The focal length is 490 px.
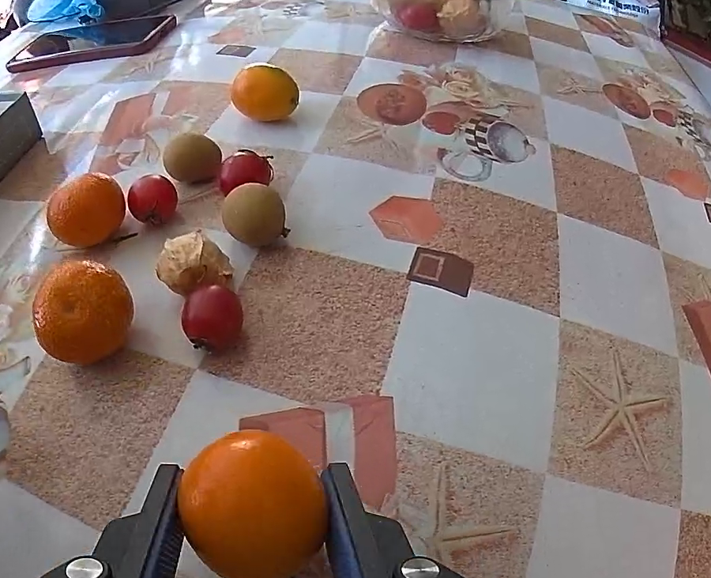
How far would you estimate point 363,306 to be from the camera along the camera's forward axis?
18.4 centimetres

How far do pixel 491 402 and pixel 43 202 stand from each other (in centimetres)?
23.6

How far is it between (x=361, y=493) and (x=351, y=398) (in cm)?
3.3

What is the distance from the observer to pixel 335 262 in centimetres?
19.6

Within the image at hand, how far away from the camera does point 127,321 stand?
15.6cm

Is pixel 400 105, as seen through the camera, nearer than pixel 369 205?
No

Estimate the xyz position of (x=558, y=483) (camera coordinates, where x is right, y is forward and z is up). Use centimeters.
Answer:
(7.1, 14.4, -6.1)

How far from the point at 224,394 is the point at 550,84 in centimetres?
31.5

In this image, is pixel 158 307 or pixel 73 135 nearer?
pixel 158 307

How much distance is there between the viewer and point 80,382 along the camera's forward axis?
15.5 cm

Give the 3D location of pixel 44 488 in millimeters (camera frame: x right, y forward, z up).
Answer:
(-102, 128, -65)

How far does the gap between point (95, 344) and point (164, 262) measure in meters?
0.040

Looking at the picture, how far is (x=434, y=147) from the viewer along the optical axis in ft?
0.825

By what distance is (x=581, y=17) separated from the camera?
44.8 cm

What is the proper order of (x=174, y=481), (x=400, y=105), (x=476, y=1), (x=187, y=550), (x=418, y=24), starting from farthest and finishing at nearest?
1. (x=418, y=24)
2. (x=476, y=1)
3. (x=400, y=105)
4. (x=187, y=550)
5. (x=174, y=481)

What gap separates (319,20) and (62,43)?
23.9 cm

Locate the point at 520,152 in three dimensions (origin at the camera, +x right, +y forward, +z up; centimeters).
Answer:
(9.4, 25.6, 7.7)

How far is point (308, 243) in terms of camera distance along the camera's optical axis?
20.2cm

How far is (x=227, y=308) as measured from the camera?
0.523 feet

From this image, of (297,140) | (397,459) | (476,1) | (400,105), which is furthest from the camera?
(476,1)

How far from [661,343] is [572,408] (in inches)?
2.46

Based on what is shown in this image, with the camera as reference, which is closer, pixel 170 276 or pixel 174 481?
pixel 174 481

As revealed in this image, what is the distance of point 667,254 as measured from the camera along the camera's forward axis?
0.710 ft
